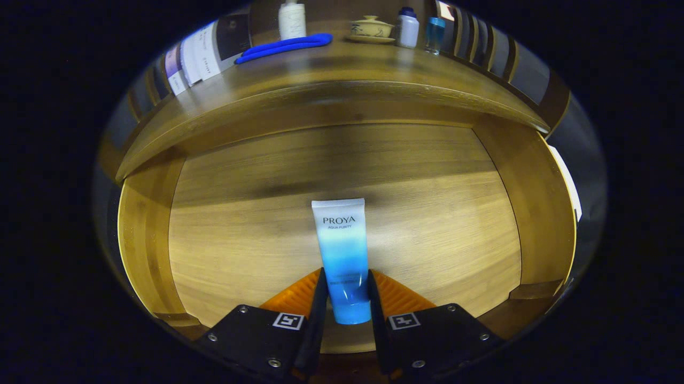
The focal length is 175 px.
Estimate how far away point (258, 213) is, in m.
0.165
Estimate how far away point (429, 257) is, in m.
0.152
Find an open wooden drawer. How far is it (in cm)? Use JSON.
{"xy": [438, 223], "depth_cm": 16.3}
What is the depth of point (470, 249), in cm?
15.3
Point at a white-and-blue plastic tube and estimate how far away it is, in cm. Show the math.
Position in the image: (342, 251)
Endpoints: (322, 262), (368, 260)
Size in pixels = √((368 - 322)² + (262 - 260)²) = 46 px
Physical size ≈ 3.3 cm
Depth = focal length × physical size / size in pixels = 175 × 3.3 / 46 = 12.6 cm
